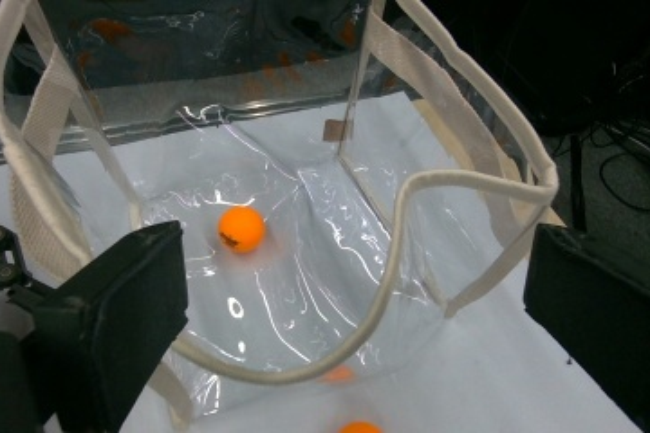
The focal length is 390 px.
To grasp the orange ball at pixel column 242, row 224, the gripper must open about four centimetres.
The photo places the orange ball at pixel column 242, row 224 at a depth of thirty-four centimetres.
